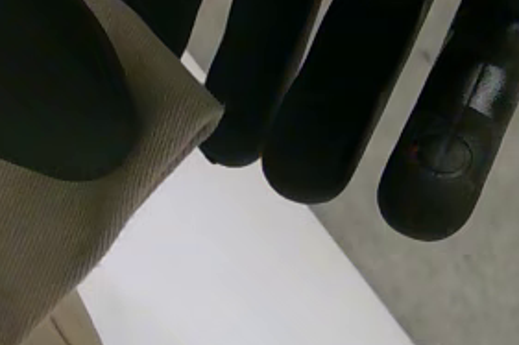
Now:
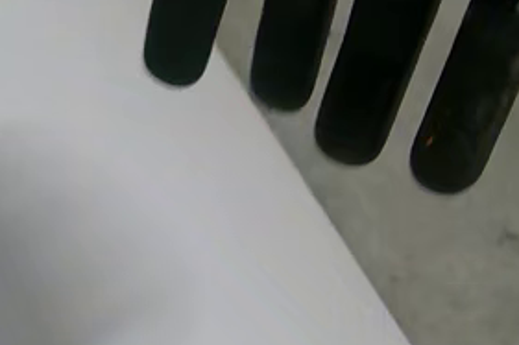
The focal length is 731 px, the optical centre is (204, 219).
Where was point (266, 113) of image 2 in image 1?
[354, 257]
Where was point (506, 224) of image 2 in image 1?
out of view
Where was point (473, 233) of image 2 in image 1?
out of view
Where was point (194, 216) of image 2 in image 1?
out of view
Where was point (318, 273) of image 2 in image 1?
out of view
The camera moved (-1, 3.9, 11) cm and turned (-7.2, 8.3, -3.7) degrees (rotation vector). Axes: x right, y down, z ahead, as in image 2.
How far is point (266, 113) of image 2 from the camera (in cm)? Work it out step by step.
In image 1: (354, 257)
Lens distortion: small
With the camera's turn undone = (354, 257) rotated by (7.2, -8.3, 3.7) degrees = (246, 171)
Disparity in y = 171 − 113 = 58 px
Pixels from centre = 171 − 219 = -48 px
Depth = (focal length × move down − pixels from centre × move ahead) ÷ disparity = (731 × 3.9 − (-48) × 11) ÷ 58 = (2850.9 − (-528)) ÷ 58 = 3378.9 ÷ 58 = 58.3 cm
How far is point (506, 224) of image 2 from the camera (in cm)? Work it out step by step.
In image 1: out of view, so can't triangulate
Depth ≈ 53.3 cm
